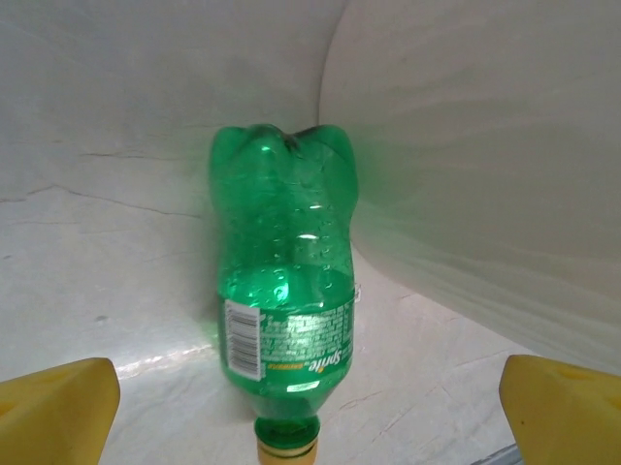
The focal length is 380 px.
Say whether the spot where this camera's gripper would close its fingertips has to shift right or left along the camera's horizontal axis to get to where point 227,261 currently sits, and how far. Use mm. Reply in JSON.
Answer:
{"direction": "left", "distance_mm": 32}

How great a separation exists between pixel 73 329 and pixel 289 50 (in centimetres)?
16.2

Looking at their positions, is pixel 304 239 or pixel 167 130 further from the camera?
pixel 167 130

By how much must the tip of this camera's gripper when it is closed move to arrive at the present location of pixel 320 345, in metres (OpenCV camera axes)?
(0.005, 0.008, 0.056)

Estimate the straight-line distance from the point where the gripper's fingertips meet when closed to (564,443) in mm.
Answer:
53

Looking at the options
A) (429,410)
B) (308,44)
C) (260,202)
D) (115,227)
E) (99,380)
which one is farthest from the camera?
(429,410)

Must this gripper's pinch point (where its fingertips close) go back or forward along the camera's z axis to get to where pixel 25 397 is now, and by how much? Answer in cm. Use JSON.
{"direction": "back", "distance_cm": 2.3}

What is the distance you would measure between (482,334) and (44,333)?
0.277 meters

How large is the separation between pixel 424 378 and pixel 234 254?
185mm

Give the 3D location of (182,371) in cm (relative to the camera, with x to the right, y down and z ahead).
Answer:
(-6.0, 6.7, 18.5)

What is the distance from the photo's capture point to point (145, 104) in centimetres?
16.1

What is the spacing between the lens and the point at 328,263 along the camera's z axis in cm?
14.7

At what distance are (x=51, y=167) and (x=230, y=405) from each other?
141 mm

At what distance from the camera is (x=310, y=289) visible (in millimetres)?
144

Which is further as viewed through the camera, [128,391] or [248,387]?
[128,391]

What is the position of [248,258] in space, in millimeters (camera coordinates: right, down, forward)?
(-21, 9, 146)

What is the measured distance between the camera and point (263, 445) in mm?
176

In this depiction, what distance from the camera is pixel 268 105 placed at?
0.186 m

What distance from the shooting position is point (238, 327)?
0.150m

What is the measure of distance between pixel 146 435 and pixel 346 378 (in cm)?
11.5

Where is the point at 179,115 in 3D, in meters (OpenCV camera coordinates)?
(-0.055, -0.052, 0.168)

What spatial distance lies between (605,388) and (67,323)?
0.593ft

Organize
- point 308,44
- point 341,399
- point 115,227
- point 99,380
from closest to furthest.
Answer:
1. point 99,380
2. point 115,227
3. point 308,44
4. point 341,399

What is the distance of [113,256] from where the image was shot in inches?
6.46

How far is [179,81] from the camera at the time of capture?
0.544ft

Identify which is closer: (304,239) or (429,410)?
(304,239)

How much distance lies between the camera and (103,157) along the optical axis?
157 millimetres
